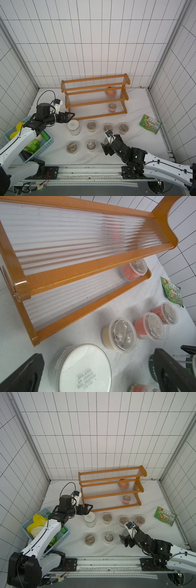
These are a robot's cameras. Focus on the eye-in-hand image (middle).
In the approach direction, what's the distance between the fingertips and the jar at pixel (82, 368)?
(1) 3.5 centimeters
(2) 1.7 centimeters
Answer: (1) 3.5 centimeters
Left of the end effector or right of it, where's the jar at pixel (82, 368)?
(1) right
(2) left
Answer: (2) left
